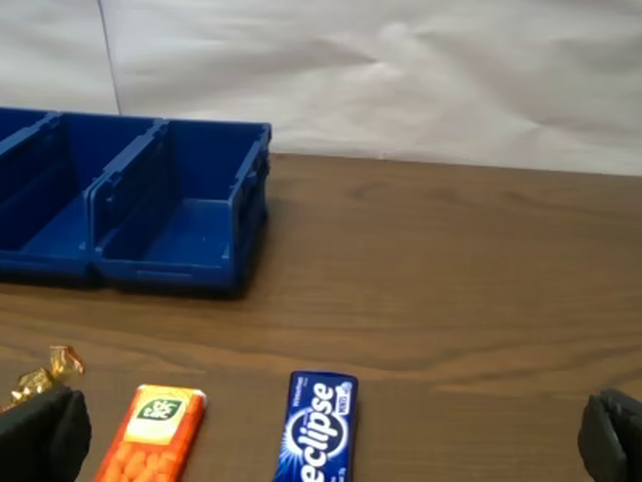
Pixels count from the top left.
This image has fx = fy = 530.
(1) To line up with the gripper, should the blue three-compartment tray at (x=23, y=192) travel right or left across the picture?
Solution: Right.
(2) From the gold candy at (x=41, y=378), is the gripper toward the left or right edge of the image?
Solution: Right.
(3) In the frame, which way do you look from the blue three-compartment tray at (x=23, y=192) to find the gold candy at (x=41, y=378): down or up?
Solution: Down.
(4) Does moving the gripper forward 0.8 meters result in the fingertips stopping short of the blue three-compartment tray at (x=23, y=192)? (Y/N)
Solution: N.
